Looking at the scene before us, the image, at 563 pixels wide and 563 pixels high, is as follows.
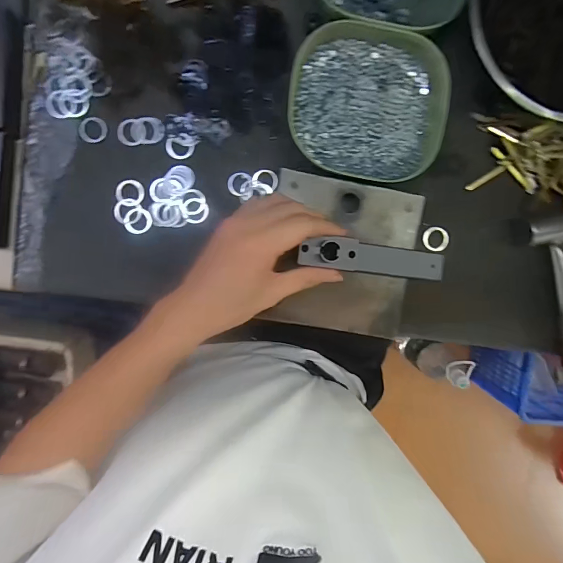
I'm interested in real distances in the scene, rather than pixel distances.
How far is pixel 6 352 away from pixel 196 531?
0.43m

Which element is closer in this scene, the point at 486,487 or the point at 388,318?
the point at 388,318

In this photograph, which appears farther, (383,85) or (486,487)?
(486,487)

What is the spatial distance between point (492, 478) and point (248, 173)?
4.629 ft

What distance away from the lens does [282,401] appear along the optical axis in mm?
392

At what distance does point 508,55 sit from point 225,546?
0.46m

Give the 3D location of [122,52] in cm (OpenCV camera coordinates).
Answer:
(-15.5, -22.4, 35.6)

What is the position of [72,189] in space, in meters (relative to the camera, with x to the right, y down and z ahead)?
(-0.208, -0.092, 0.363)

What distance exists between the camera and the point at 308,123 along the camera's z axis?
0.36 metres

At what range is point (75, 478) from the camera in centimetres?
31.6

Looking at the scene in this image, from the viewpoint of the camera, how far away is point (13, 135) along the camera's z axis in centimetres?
34.6

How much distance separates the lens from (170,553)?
8.59 inches

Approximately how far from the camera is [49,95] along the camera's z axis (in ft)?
1.16

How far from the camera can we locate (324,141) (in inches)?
14.46

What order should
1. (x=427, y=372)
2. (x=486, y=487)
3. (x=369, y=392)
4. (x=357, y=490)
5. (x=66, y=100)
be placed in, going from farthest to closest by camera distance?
(x=486, y=487), (x=427, y=372), (x=369, y=392), (x=66, y=100), (x=357, y=490)

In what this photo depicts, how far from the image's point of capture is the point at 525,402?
0.98m

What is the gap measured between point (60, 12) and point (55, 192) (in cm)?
16.8

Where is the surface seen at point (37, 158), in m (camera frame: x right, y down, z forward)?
(-0.240, -0.121, 0.358)

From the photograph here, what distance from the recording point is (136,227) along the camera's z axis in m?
0.37

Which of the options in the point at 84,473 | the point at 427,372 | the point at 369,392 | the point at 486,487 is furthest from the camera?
the point at 486,487

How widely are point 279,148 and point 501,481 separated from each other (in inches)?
56.23

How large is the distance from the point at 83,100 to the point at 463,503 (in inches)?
60.22
